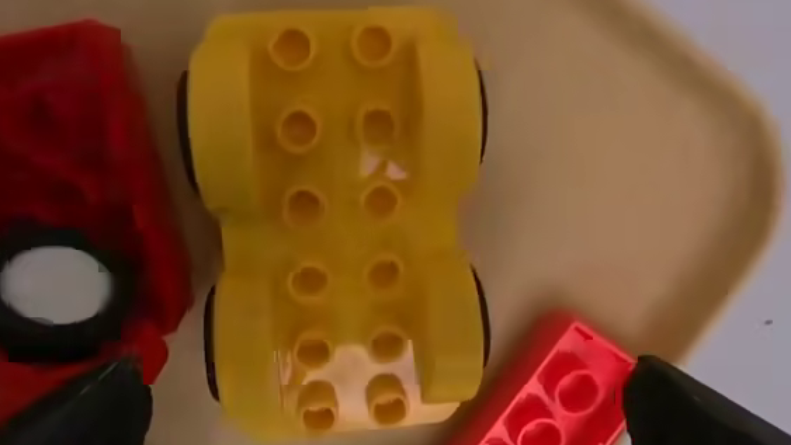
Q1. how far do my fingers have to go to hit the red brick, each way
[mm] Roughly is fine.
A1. Right: 40 millimetres / down: 46 millimetres / forward: 32 millimetres

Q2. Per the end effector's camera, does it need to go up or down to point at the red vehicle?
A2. Up

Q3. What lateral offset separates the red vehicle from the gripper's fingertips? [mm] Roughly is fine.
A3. Left: 68 millimetres

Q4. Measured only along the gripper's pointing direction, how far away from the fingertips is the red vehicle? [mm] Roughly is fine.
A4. 27 millimetres

